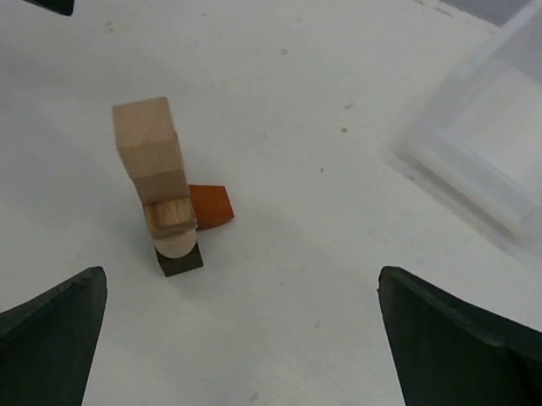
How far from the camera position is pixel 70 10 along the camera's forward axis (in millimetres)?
253

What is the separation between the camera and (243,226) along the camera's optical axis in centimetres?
35.5

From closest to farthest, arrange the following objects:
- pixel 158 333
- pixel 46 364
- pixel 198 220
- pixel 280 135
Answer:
pixel 46 364 < pixel 158 333 < pixel 198 220 < pixel 280 135

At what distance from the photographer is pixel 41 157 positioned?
38.5 cm

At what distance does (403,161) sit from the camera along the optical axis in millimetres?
387

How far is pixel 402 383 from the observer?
0.422 ft

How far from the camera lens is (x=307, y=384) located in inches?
11.76

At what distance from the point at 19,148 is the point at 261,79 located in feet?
0.745

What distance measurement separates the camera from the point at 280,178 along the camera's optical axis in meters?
0.377

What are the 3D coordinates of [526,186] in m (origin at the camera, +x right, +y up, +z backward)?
(0.206, 0.013, -0.375)

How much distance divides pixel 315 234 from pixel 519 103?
0.754ft

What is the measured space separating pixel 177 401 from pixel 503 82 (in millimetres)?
392

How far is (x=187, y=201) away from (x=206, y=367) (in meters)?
0.114

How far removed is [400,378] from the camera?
0.131m

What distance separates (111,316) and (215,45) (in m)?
0.281

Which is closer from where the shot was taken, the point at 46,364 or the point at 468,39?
the point at 46,364

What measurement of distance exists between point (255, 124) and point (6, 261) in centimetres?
23.1

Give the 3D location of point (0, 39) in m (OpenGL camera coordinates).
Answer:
(-0.282, 0.171, -0.461)

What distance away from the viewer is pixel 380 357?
0.308 meters

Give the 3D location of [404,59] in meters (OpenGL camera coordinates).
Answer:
(0.128, 0.138, -0.446)

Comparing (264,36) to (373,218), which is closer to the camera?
(373,218)

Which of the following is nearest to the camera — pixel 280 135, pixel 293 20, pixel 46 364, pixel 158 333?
pixel 46 364
